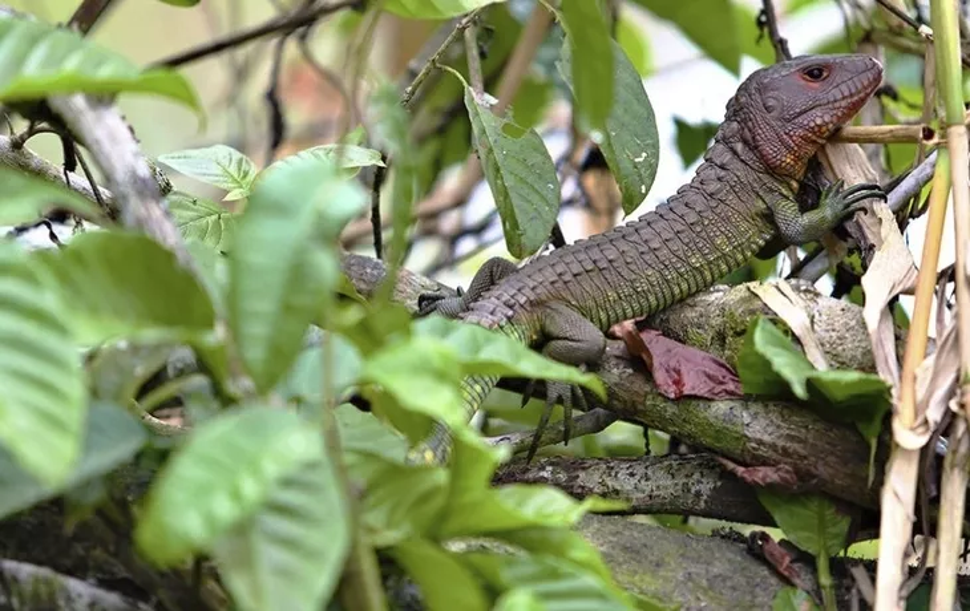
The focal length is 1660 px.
The distance between the lens and the spot at pixel 203,395 is 84.3 centimeters.
The distance between the camera and the spot at pixel 178,308 comes out to 80.9 centimeters.
In the real scene, the spot at pixel 203,395 and the large green leaf located at 287,261 are separated by 11.2 centimeters, point to point.
